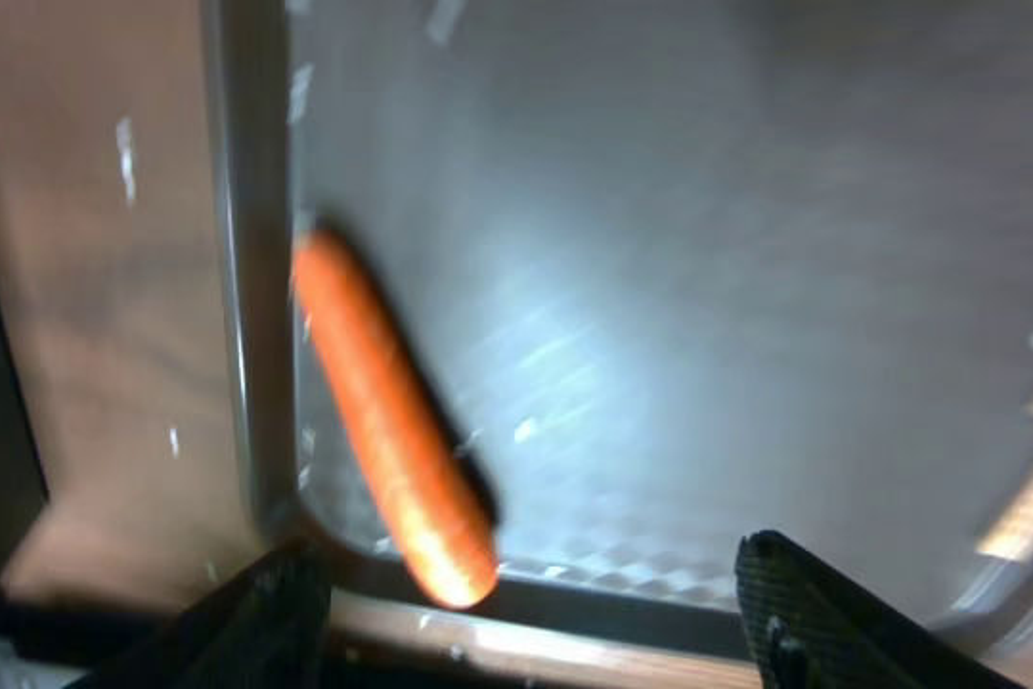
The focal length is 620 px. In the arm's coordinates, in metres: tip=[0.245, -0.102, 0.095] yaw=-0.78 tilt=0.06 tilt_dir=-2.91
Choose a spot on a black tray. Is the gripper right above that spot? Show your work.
Black tray: at (731, 221)
Going straight down, the gripper lands at: (544, 290)
Gap right in the picture ≈ 0.051 m
Gap up in the picture ≈ 0.022 m
Picture right, in the arm's axes = (cos(yaw), sin(yaw)) = (cos(-0.78), sin(-0.78)) = (0.711, -0.703)
Picture up, in the arm's axes = (-sin(yaw), cos(yaw)) = (0.703, 0.711)
Move = gap right · picture right + gap up · picture up = 0.051 · (0.711, -0.703) + 0.022 · (0.703, 0.711) = (0.052, -0.020) m
Target = tip + move = (0.245, -0.102) + (0.052, -0.020) = (0.297, -0.122) m
Length of the move = √(0.052² + (-0.020)²) = 0.056 m
Lined up (within 0.02 m)? 0.056 ≥ 0.02, so no
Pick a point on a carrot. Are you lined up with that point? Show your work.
Carrot: at (425, 498)
Going straight down, the gripper lands at: (544, 290)
Gap right in the picture ≈ -0.039 m
Gap up in the picture ≈ -0.073 m
Picture right, in the arm's axes = (cos(yaw), sin(yaw)) = (cos(-0.78), sin(-0.78)) = (0.711, -0.703)
Picture up, in the arm's axes = (-sin(yaw), cos(yaw)) = (0.703, 0.711)
Move = gap right · picture right + gap up · picture up = -0.039 · (0.711, -0.703) + (-0.073) · (0.703, 0.711) = (-0.079, -0.024) m
Target = tip + move = (0.245, -0.102) + (-0.079, -0.024) = (0.166, -0.126) m
Length of the move = √((-0.079)² + (-0.024)²) = 0.083 m
Lined up (within 0.02 m)? 0.083 ≥ 0.02, so no
